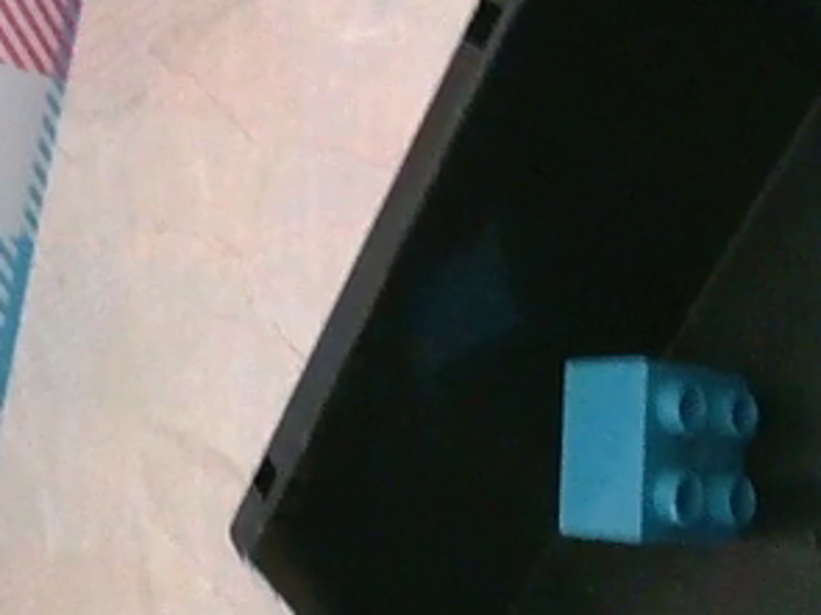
**Check this for me: is the small blue brick at (658, 452) narrower than 20 mm?
(A) Yes
(B) No**
B

**Which horizontal direction should the small blue brick at (658, 452) be moved so that it is in the centre of the image, not off to one side?
(A) right
(B) left**
B

